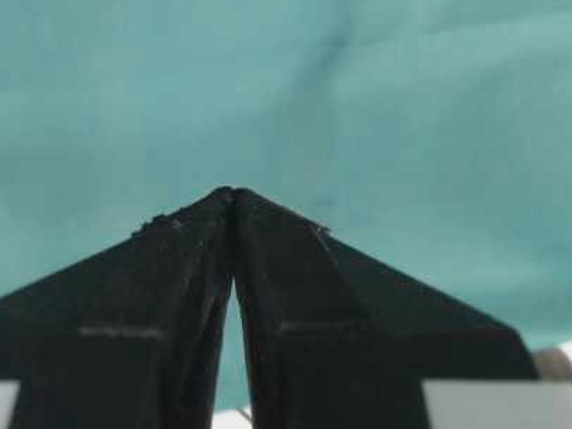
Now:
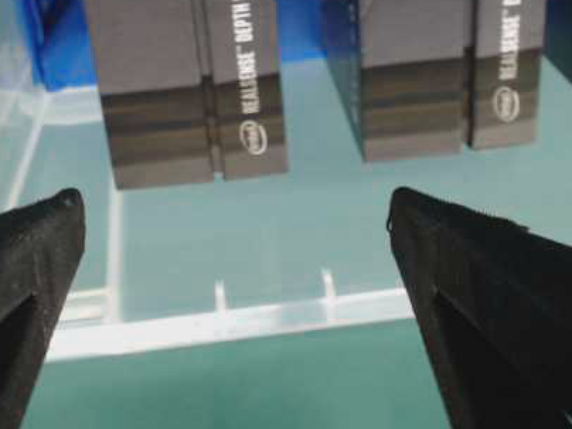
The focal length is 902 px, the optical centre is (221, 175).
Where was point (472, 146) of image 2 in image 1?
out of view
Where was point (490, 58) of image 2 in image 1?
out of view
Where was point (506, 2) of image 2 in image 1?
out of view
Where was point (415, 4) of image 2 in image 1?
out of view
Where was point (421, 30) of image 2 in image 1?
out of view
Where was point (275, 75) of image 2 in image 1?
out of view
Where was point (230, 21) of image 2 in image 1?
out of view
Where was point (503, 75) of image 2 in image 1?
out of view
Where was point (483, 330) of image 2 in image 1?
on the gripper
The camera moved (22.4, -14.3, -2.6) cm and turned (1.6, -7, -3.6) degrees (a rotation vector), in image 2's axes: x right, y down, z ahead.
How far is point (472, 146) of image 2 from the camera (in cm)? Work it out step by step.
Match in image 1: out of view, so can't triangulate
Estimated depth ≈ 28.5 cm
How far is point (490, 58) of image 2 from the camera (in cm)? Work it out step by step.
Match in image 1: out of view, so can't triangulate
Estimated depth ≈ 27.0 cm
